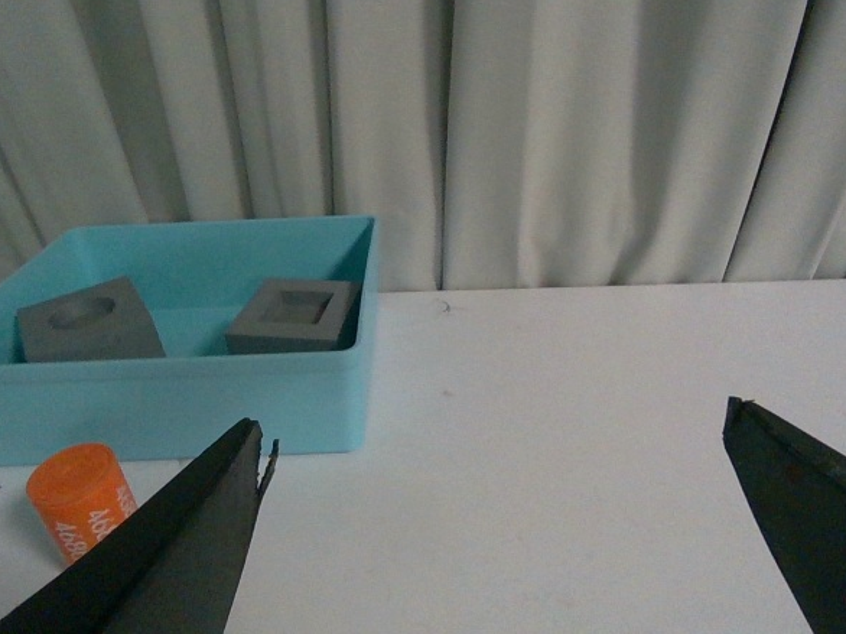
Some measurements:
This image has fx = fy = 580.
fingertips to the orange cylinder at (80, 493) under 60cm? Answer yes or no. Yes.
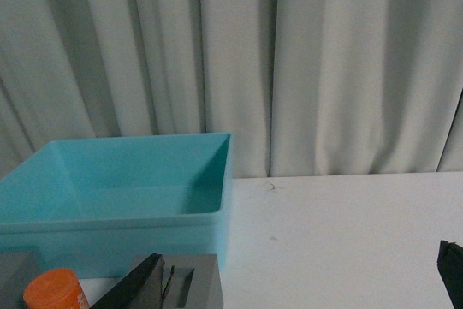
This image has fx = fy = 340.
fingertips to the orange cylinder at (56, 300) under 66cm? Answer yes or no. Yes.
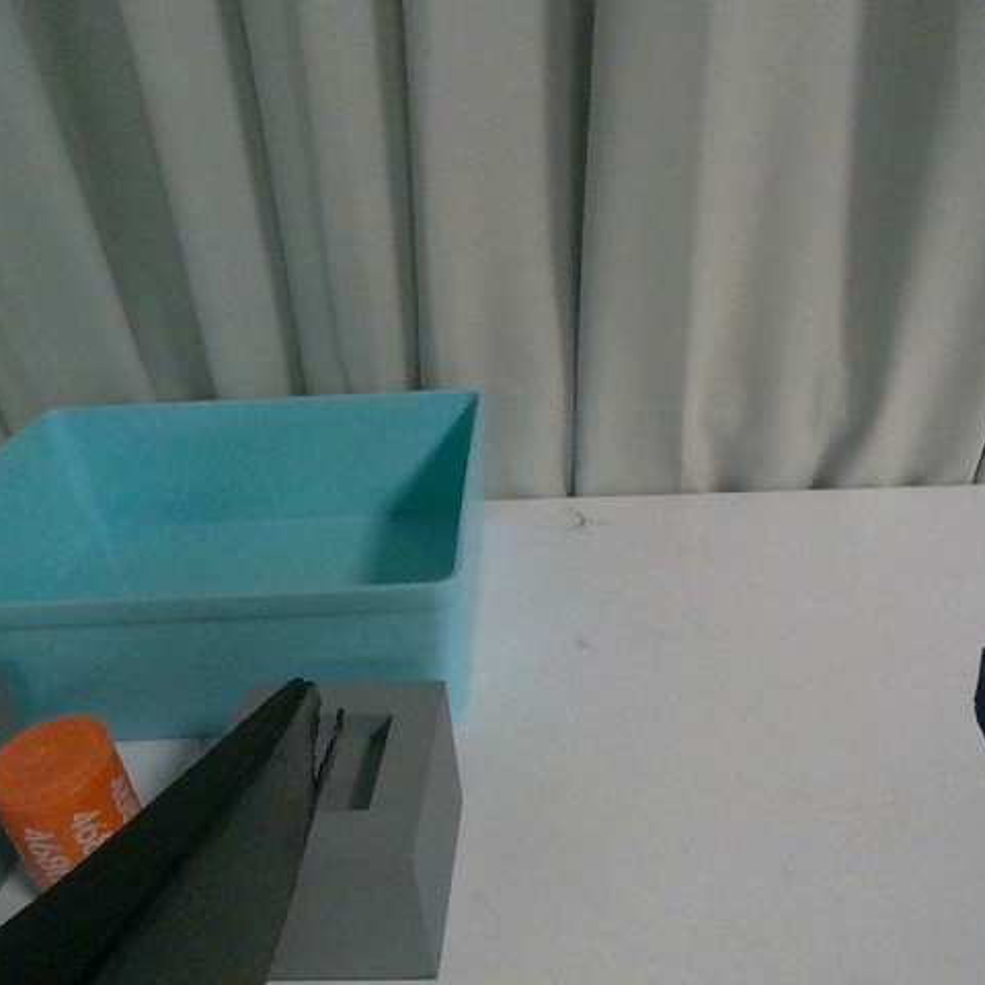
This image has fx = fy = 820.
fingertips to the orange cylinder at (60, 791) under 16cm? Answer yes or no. No.
